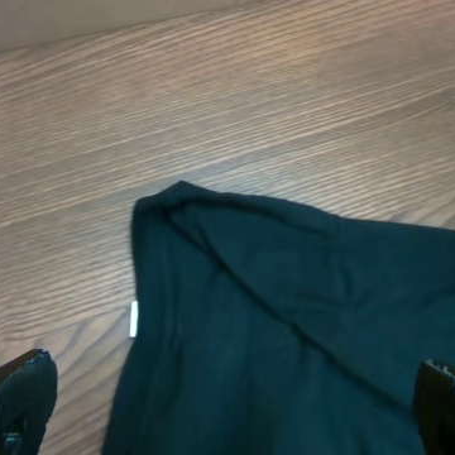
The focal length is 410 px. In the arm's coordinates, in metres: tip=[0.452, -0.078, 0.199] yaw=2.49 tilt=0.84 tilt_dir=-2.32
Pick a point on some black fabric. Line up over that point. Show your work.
Black fabric: pixel (302, 301)
Spot straight below the gripper: (203, 384)
Offset right in the image ~ 0.072 m
Offset up in the image ~ 0.060 m
Image right, in the arm's axes = (cos(yaw), sin(yaw)) = (cos(2.49), sin(2.49)) = (-0.795, 0.606)
Image up, in the arm's axes = (-sin(yaw), cos(yaw)) = (-0.606, -0.795)
Move = offset right * image right + offset up * image up = 0.072 * (-0.795, 0.606) + 0.060 * (-0.606, -0.795) = (-0.094, -0.004) m
Target = tip + move = (0.452, -0.078) + (-0.094, -0.004) = (0.358, -0.082) m
Length of the move = sqrt((-0.094)**2 + (-0.004)**2) = 0.094 m
Lined up before moving (within 0.02 m)? 0.094 >= 0.02, so no
